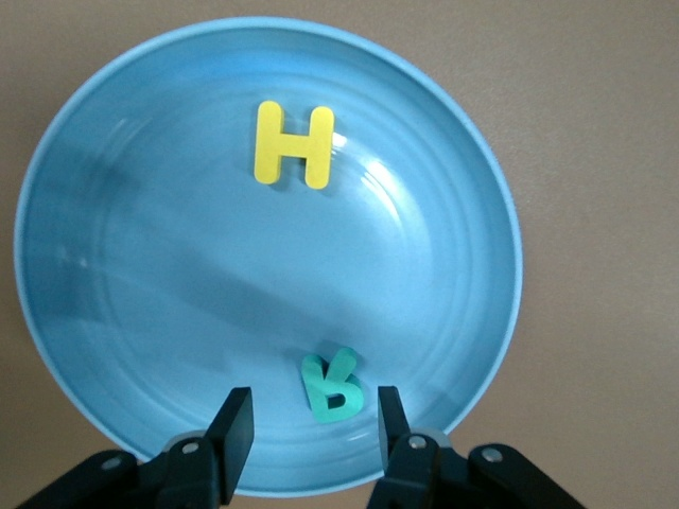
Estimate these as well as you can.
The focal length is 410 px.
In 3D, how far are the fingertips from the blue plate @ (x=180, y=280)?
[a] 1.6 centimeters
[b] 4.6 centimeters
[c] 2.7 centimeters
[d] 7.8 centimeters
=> d
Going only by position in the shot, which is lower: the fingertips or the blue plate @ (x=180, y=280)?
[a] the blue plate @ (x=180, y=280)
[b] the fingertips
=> b
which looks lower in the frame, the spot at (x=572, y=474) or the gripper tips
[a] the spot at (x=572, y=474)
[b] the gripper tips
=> a
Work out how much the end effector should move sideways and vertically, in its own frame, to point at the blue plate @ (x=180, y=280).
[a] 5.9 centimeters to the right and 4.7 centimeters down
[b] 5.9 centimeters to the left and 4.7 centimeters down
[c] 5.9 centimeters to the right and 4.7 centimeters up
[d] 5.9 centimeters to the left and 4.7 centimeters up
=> d
